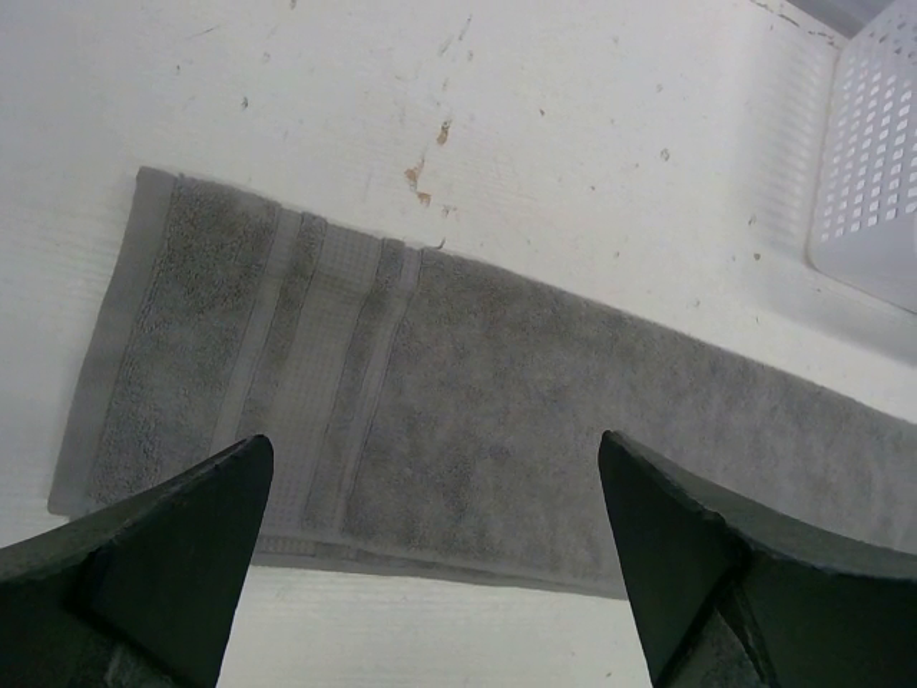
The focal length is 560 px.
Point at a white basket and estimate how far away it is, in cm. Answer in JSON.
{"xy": [861, 240], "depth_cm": 37.7}
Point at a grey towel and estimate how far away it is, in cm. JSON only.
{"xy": [434, 393], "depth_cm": 31.7}
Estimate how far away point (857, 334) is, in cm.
45.9
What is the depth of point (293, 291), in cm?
28.3
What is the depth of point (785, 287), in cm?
42.6
